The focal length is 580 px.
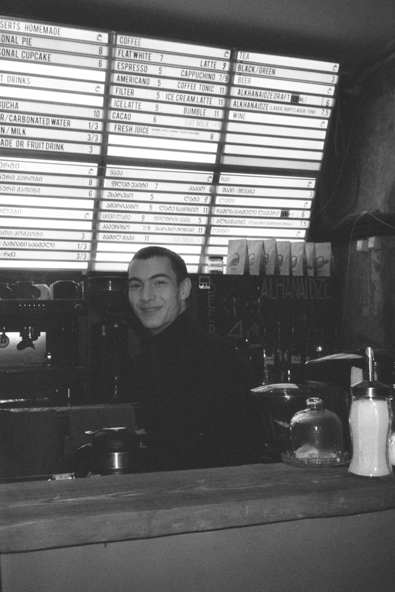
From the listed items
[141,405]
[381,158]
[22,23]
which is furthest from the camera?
[381,158]

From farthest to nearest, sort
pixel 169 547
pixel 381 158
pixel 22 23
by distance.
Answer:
pixel 381 158 → pixel 22 23 → pixel 169 547

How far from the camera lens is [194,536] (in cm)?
136

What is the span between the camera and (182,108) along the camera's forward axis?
4.01 m

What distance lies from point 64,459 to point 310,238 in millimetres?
2734

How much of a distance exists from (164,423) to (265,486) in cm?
100

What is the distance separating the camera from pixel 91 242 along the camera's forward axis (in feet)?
13.5

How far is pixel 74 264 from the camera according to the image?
4113 millimetres

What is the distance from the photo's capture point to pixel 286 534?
4.69 ft

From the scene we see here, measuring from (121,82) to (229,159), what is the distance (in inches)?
36.8

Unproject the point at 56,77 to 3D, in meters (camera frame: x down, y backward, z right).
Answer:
(-1.41, -3.73, -0.91)

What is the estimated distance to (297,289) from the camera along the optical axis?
446 centimetres

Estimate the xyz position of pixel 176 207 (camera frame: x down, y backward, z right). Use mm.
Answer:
(-650, -4203, -151)

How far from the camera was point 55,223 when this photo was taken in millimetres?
3996

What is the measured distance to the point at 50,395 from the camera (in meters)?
3.74

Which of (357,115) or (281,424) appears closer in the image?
(281,424)

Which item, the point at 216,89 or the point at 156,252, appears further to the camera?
the point at 216,89

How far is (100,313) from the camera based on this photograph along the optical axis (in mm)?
3965

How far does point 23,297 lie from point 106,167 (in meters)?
1.08

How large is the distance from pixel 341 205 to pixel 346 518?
364 centimetres

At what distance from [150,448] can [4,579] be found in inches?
34.3

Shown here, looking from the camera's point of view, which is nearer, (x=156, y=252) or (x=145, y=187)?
(x=156, y=252)

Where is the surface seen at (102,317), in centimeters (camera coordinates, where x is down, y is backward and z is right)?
(15, -397, -66)
